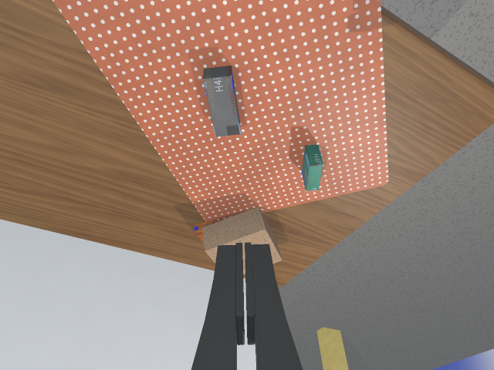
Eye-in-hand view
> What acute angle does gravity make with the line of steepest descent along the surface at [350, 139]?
90°
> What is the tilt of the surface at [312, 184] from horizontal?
0°
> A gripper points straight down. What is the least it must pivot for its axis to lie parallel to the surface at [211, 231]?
0°
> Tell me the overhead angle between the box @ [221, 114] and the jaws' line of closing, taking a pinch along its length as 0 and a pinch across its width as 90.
84°
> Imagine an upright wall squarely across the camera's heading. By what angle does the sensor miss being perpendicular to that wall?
47°
